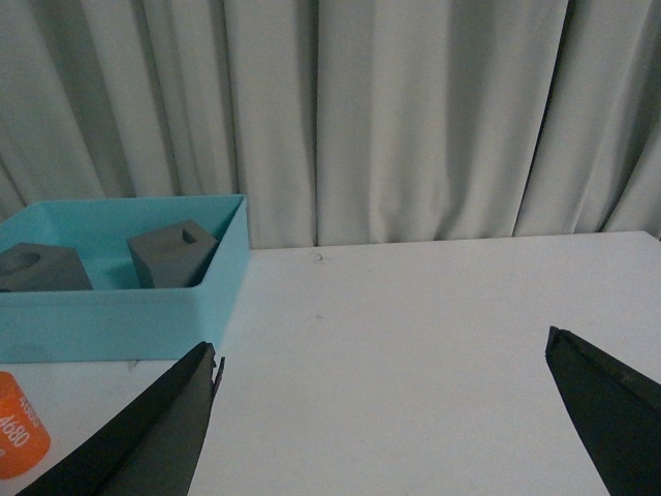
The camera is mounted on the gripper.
Q1. In the OpenGL convention, where the camera looks down the negative z axis, which object has the more negative z value, the recessed cube at (170,255) or the orange cylinder at (24,436)?
A. the orange cylinder
B. the recessed cube
A1. B

Q2. Would a depth camera at this viewpoint give the orange cylinder at (24,436) a greater depth reading than the recessed cube at (170,255)?
A. no
B. yes
A2. A

Q3. If the orange cylinder at (24,436) were pushed straight toward the recessed cube at (170,255), which way would it move from the camera's view, left or right?
A. left
B. right
A3. B

Q4. If this photo were rotated 90 degrees clockwise, would the orange cylinder at (24,436) end up above or below the recessed cube at (170,255)?
A. above
B. below
A4. A

